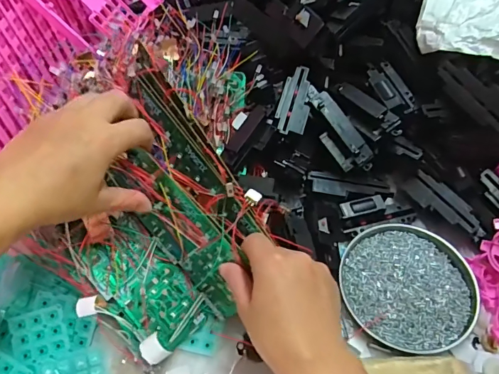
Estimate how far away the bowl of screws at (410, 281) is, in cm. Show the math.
Edge pixels: (339, 288), (478, 288)
Actual size: about 14.4 cm
Size in the image = 478 - 339 = 139 px
Focal length: about 420 px
Distance = focal length * actual size / size in the image = 420 * 14.4 / 139 = 43.5 cm
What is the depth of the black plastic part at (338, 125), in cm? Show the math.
Edge pixels: (309, 86), (371, 166)
Actual size: about 11.6 cm
Size in the image = sqrt((371 - 309)^2 + (166 - 86)^2) = 101 px
Distance = focal length * actual size / size in the image = 420 * 11.6 / 101 = 48.2 cm
